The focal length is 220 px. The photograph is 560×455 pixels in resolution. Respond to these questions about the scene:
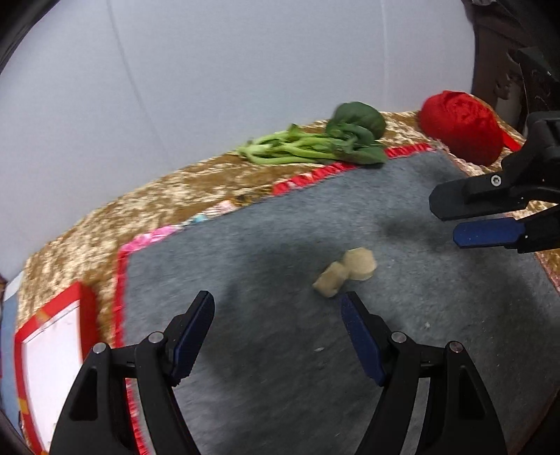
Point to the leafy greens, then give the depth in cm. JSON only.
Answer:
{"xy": [315, 144], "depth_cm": 22.8}

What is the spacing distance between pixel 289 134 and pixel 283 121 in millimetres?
72

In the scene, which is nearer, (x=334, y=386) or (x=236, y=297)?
(x=334, y=386)

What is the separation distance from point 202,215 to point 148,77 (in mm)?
198

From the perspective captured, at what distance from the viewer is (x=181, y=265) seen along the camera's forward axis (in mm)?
171

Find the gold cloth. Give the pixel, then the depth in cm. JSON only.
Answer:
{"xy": [140, 217], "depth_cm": 22.6}

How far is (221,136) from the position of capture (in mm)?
276

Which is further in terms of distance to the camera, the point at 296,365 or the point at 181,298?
the point at 181,298

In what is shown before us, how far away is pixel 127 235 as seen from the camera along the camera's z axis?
0.210 meters

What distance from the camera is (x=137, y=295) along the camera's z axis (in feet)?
0.510

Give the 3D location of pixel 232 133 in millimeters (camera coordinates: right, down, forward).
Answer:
(-64, -147, 280)

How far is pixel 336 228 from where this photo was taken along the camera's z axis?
0.589 feet

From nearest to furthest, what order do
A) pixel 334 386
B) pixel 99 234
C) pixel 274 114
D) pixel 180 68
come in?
pixel 334 386 < pixel 180 68 < pixel 99 234 < pixel 274 114

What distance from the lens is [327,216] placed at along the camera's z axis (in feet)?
0.612

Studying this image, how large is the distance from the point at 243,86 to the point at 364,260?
0.844ft

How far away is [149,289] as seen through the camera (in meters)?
0.159

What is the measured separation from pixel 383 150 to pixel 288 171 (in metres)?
0.111

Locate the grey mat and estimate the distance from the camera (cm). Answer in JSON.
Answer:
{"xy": [438, 315], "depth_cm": 12.3}

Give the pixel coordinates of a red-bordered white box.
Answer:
[53,364]

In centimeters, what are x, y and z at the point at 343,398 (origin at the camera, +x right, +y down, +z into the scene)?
(4.1, 10.0, 10.2)

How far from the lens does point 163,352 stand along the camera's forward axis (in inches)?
2.58
